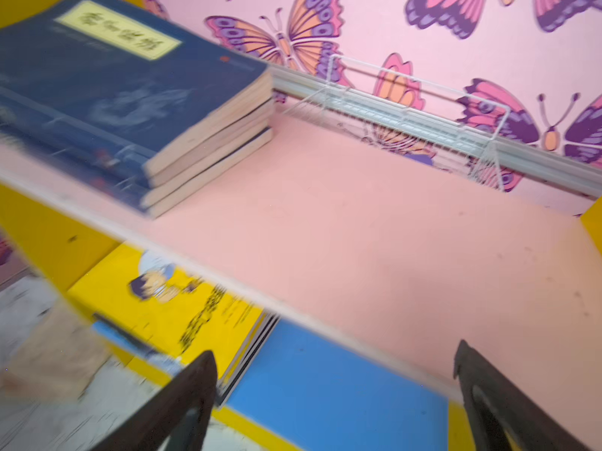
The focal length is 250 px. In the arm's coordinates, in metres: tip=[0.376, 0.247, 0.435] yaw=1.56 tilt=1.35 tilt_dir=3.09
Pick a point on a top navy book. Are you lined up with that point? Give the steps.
Top navy book: at (98, 77)
Where the gripper would land if lowered vertically: (324, 389)
Gap right in the image ~ -0.167 m
Gap up in the image ~ 0.153 m
Image right, in the arm's axes = (cos(yaw), sin(yaw)) = (cos(1.56), sin(1.56)) = (0.011, 1.000)
Image up, in the arm's axes = (-sin(yaw), cos(yaw)) = (-1.000, 0.011)
Move = gap right * image right + gap up * image up = -0.167 * (0.011, 1.000) + 0.153 * (-1.000, 0.011) = (-0.155, -0.165) m
New position = tip + move = (0.376, 0.247) + (-0.155, -0.165) = (0.221, 0.082) m
Length of the move = sqrt((-0.155)**2 + (-0.165)**2) = 0.226 m
Lined up (within 0.02 m)? 0.226 >= 0.02, so no
